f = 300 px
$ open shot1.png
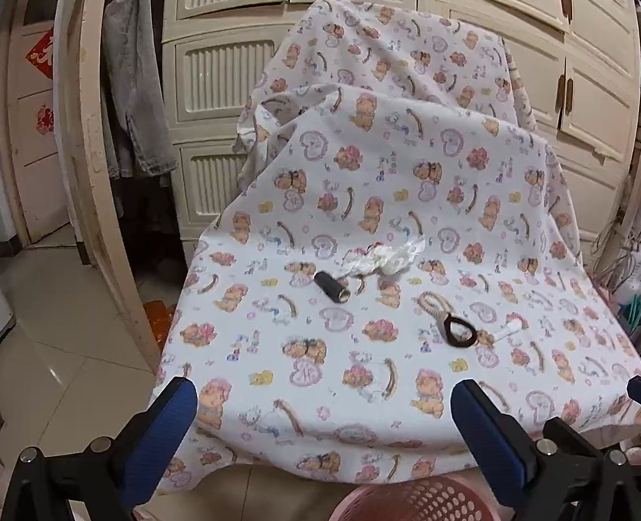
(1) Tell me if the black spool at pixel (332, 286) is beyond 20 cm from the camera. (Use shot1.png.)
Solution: Yes.
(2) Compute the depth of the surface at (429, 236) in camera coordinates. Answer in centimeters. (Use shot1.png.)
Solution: 38.2 cm or so.
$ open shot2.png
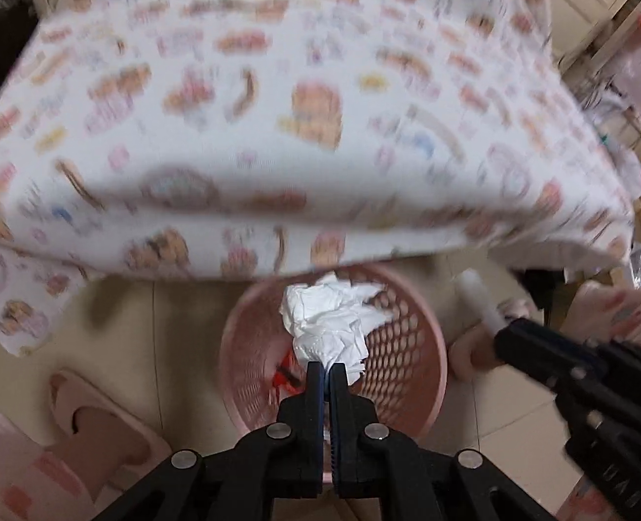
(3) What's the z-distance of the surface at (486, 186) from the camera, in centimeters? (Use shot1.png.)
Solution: Maybe 35.2 cm.
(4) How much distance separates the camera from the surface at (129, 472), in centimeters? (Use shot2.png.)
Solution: Maybe 34.6 cm.
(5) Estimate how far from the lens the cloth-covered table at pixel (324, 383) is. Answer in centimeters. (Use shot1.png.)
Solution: Roughly 21.6 cm.
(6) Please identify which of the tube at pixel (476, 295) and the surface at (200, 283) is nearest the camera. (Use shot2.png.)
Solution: Should be the tube at pixel (476, 295).
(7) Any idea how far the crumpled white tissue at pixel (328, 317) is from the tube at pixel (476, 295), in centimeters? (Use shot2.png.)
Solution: 8.1 cm
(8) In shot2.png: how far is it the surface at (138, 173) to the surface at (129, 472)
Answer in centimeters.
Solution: The distance is about 52.8 cm.
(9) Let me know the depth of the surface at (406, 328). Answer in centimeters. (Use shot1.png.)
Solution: It's about 27.5 cm away.
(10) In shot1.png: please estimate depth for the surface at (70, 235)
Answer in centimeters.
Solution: It's roughly 139.4 cm from the lens.
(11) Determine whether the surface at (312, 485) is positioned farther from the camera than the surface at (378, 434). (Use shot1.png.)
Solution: Yes.
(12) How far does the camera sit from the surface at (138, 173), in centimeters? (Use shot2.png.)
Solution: I'd say 9.9 cm.
